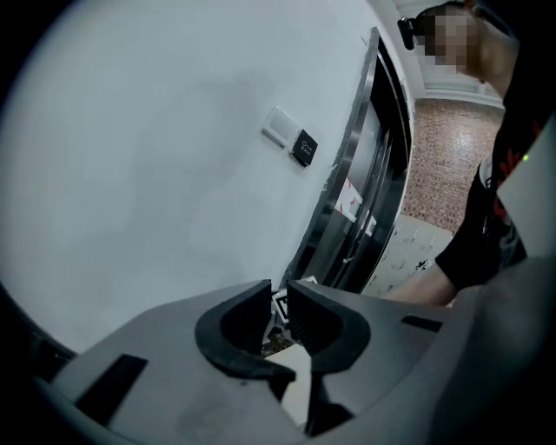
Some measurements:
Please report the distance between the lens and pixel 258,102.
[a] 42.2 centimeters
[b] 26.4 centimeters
b

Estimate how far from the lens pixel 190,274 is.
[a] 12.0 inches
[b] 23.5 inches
a

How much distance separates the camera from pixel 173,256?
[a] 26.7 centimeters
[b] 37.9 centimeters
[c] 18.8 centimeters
a

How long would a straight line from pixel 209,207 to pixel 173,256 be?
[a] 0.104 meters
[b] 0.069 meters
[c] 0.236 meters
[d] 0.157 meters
d

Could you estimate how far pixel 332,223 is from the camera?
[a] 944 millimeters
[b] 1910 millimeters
a

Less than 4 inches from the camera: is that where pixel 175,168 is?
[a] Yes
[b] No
b

